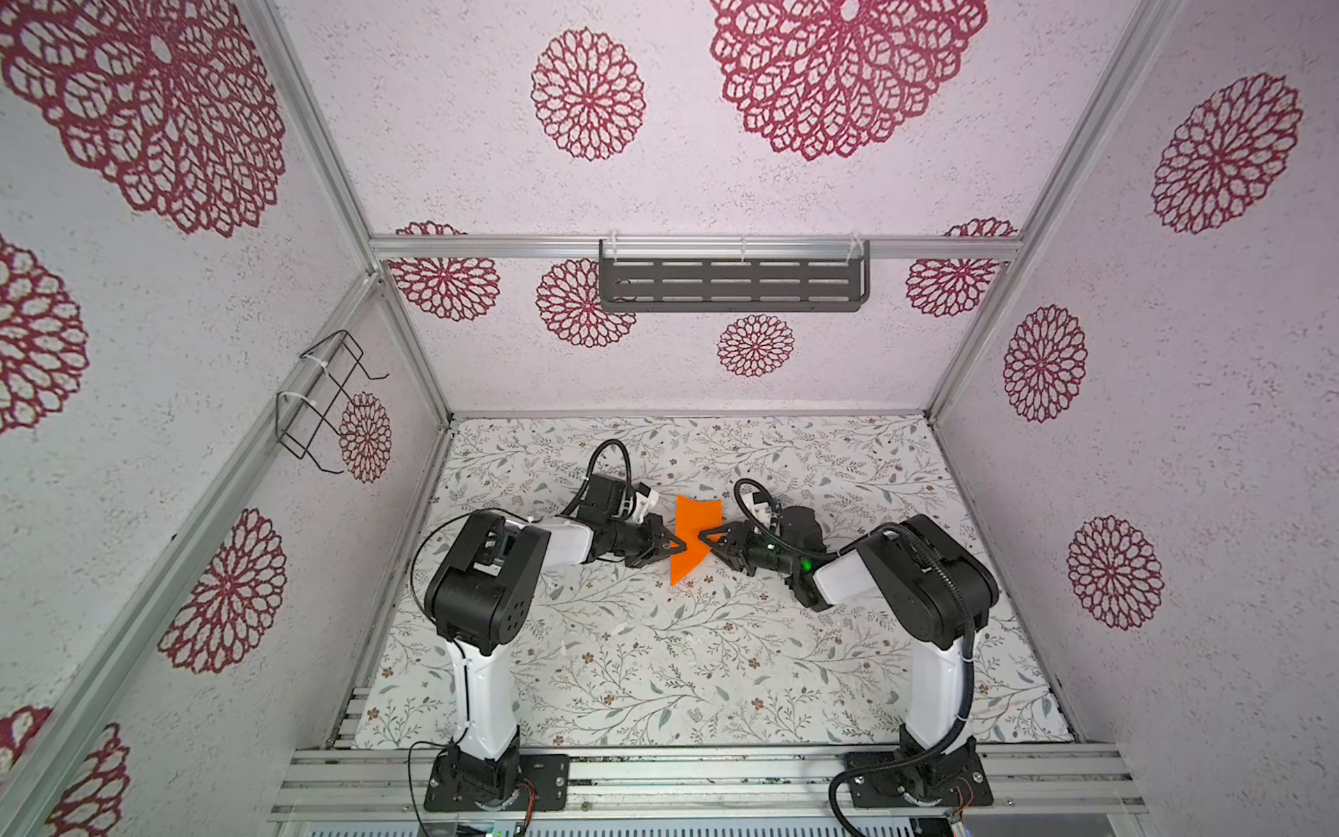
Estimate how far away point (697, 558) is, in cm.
95.0
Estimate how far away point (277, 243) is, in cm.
74.7
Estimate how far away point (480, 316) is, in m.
1.075
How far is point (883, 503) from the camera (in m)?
1.079
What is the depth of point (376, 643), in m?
0.909
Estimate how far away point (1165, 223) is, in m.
0.707
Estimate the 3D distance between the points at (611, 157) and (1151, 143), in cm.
77.9
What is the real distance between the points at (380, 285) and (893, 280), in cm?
98.8
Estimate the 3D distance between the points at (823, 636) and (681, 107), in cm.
88.5
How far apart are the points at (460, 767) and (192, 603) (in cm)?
37.5
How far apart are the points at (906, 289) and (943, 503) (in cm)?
44.4
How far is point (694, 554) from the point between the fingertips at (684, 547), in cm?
2.3
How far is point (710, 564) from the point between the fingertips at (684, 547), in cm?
6.1
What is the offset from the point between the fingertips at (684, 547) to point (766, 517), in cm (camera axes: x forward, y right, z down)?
-2.2, 14.7, -5.9
